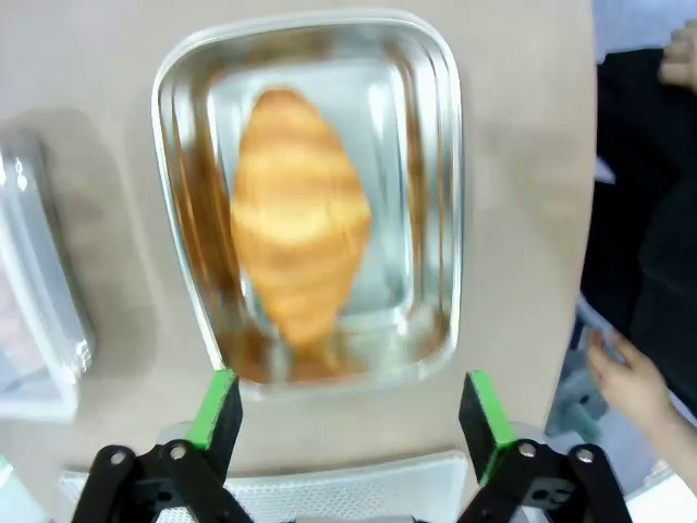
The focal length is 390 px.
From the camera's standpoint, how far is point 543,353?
0.283 m

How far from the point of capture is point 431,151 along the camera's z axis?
177mm

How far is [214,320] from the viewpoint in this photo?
187mm

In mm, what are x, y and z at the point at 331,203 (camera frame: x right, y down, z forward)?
(-8, -30, 173)

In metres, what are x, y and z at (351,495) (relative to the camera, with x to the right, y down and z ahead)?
(0.001, 0.208, 0.325)

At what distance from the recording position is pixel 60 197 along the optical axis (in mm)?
197

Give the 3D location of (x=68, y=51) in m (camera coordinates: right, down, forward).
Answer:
(-0.166, -0.128, 0.161)

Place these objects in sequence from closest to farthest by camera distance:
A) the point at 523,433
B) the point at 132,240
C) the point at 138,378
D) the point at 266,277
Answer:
1. the point at 523,433
2. the point at 266,277
3. the point at 132,240
4. the point at 138,378

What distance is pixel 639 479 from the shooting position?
79.95 inches

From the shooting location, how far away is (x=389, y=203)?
0.219 meters

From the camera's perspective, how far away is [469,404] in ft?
0.399

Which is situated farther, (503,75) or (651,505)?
(651,505)

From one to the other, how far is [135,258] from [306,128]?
0.446 ft

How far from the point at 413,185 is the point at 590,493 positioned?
172 mm

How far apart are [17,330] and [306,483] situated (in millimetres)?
259

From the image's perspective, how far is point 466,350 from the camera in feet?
0.890

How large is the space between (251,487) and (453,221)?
0.939ft

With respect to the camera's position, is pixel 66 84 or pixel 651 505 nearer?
pixel 66 84

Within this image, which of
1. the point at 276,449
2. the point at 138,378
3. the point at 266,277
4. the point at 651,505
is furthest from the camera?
the point at 651,505

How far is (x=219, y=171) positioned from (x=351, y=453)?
0.787 ft

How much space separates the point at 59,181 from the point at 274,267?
0.156m

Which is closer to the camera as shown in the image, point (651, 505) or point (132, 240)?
point (132, 240)

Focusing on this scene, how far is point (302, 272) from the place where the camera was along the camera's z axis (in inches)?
7.20
